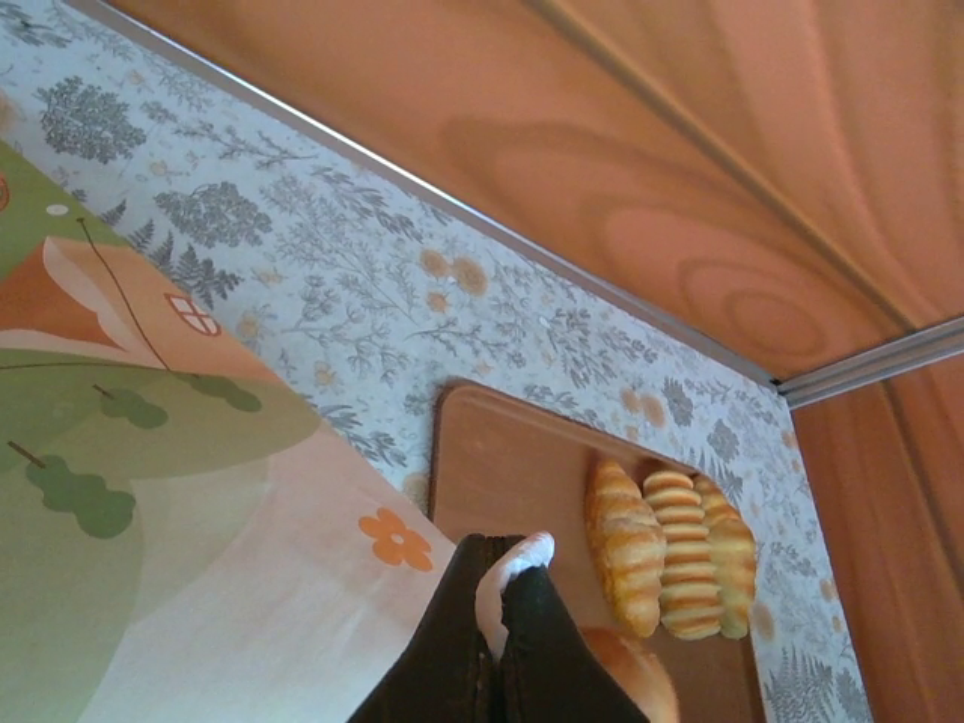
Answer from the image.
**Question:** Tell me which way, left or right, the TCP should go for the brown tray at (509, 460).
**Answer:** right

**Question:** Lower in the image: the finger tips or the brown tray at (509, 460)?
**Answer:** the finger tips

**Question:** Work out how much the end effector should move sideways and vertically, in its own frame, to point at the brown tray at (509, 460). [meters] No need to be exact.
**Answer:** right by 0.02, down by 0.21

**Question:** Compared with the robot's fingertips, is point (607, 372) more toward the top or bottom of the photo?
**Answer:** top

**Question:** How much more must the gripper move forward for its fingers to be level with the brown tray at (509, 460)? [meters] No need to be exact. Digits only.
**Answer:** 0.32

